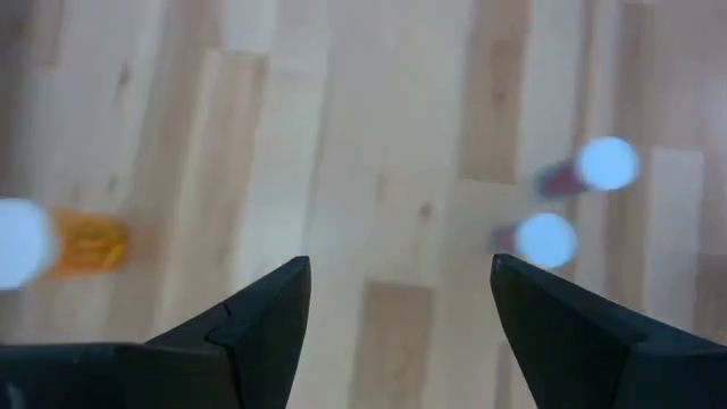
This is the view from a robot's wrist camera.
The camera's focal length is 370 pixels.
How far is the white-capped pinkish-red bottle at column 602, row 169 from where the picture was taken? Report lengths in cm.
About 18.1 centimetres from the camera.
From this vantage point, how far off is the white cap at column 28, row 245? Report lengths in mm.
182 millimetres.
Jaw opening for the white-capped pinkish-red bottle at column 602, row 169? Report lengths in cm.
2.2 centimetres
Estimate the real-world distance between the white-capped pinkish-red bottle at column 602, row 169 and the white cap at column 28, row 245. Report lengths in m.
Somewhere around 0.289 metres.
